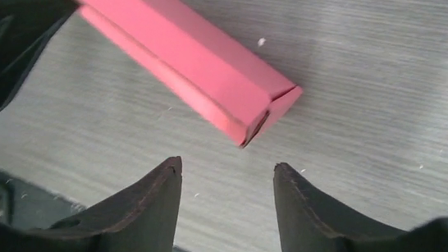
What is the depth value of the pink-red paper box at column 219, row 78? 160 mm
What's the left-right separation from the fingertips to the pink-red paper box? 4 mm to the left
